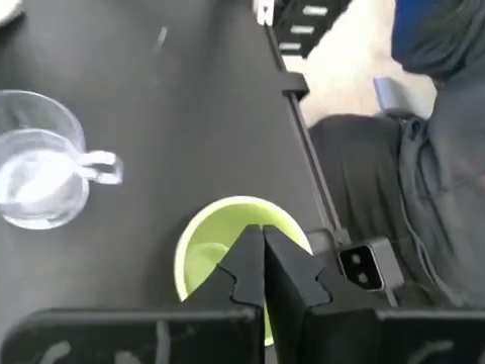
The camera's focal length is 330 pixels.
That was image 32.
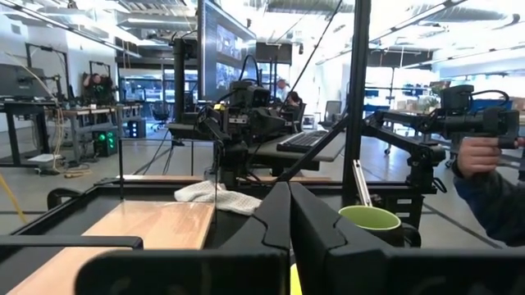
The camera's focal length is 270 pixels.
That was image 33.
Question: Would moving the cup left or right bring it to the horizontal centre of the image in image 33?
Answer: left

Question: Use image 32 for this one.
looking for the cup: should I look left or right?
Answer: left

